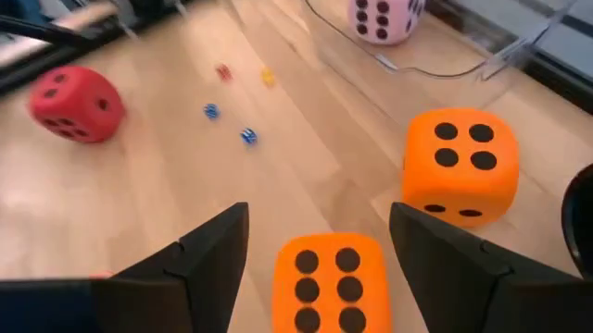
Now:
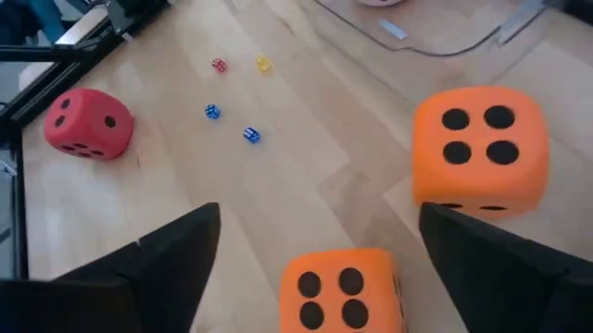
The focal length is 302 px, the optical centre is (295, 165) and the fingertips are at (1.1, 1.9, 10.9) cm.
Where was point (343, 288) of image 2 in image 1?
[339, 266]
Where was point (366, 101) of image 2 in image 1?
[360, 119]
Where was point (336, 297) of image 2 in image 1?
[333, 273]
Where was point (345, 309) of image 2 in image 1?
[340, 284]
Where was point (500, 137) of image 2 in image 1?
[482, 148]
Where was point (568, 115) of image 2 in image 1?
[527, 150]
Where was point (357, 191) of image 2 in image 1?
[345, 196]
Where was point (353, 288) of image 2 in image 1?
[349, 266]
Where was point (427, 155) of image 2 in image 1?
[421, 158]
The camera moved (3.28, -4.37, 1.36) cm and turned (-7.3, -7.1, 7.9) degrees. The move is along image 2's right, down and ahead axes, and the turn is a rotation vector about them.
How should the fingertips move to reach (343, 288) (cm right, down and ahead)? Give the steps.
Match in image 1: (339, 266)
Lens distortion: small
With the camera's turn undone = (339, 266) rotated by (7.3, 7.1, -7.9) degrees = (387, 218)
Disparity in y = 218 − 288 = -70 px
Pixels from centre = 218 − 165 = 53 px
Depth = (focal length × move down − pixels from centre × move ahead) ÷ disparity = (302 × (-4.37) − 53 × 1.36) ÷ (-70) = (-1319.74 − 72.08) ÷ (-70) = -1391.82 ÷ (-70) = 19.9 cm
Right of the camera = (x − centre x) × depth ÷ focal length = (343 − 295) × 19.9 ÷ 302 = 3.2 cm
Down from the camera = (y − centre y) × depth ÷ focal length = (288 − 165) × 19.9 ÷ 302 = 8.1 cm
Offset = (right, down, depth) − fingertips = (3.2, 8.1, 19.9) − (1.1, 1.9, 10.9) = (2.1, 6.2, 9.0) cm
Between the fingers? no
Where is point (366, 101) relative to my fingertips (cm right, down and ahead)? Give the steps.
Match in image 1: (360, 119)
Lens distortion: small
With the camera's turn undone = (360, 119) rotated by (7.3, 7.1, -7.9) degrees = (393, 64)
Disparity in y = 64 − 101 = -37 px
Pixels from centre = 64 − 165 = -101 px
Depth = (focal length × move down − pixels from centre × move ahead) ÷ disparity = (302 × (-4.37) − (-101) × 1.36) ÷ (-37) = (-1319.74 − (-137.36)) ÷ (-37) = -1182.38 ÷ (-37) = 32.0 cm
Right of the camera = (x − centre x) × depth ÷ focal length = (366 − 295) × 32.0 ÷ 302 = 7.5 cm
Down from the camera = (y − centre y) × depth ÷ focal length = (101 − 165) × 32.0 ÷ 302 = -6.8 cm
Offset = (right, down, depth) − fingertips = (7.5, -6.8, 32.0) − (1.1, 1.9, 10.9) = (6.4, -8.7, 21.1) cm
Between the fingers? no
